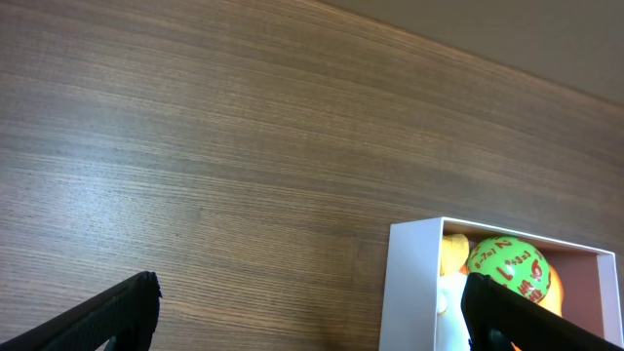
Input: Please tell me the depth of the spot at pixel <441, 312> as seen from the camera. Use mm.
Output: 277 mm.
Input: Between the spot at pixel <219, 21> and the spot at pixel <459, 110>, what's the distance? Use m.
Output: Close to 0.316 m.
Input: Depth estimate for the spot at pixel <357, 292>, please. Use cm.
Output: 32.6 cm from the camera.
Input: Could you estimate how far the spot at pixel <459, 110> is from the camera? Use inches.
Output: Maybe 16.2 in.
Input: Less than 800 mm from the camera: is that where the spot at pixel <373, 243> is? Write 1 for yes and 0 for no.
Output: 1
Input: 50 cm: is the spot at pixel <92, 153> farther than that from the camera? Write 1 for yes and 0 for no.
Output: 0
